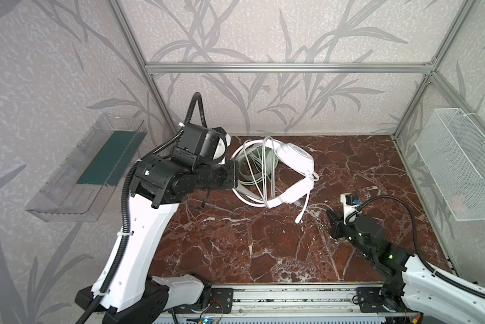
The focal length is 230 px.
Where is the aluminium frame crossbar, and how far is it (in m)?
(410, 67), 0.965 m
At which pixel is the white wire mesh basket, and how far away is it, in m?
(481, 190), 0.625 m
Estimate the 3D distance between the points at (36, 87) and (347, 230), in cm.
88.6
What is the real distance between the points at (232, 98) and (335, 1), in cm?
57.3
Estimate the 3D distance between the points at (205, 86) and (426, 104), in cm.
101.0
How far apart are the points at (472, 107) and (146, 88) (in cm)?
127.1
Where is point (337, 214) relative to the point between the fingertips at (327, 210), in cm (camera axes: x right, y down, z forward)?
1.6, -0.3, -7.2
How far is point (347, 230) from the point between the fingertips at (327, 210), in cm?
12.2
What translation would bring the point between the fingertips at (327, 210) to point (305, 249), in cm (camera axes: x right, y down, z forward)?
-7.0, 15.7, 4.7
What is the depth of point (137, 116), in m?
0.95
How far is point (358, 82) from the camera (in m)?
1.05
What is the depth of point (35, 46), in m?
0.55
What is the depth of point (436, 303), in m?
0.57
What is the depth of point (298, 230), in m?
0.91
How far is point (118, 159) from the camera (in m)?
0.66
